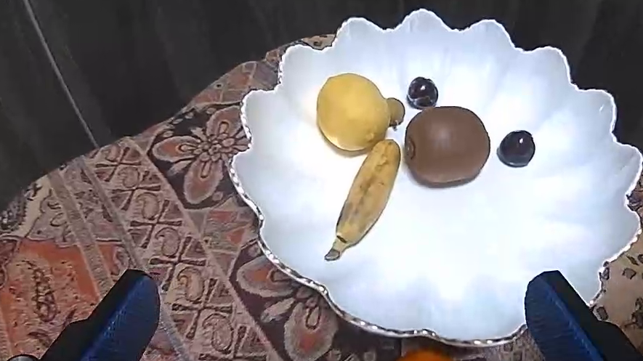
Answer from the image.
Query: Do you know how wide the round yellow fruit at <353, 114> is? I need it in centimeters. Just the number.
Result: 5.3
Query: Can you tell how far the white scalloped bowl at <446, 264> is from the camera? I need it in centimeters. Just the number.
Result: 29.1
Query: distance the white scalloped bowl at <446, 264> and the small banana at <373, 182>
I need it in centimeters. Just the number.
Result: 7.5
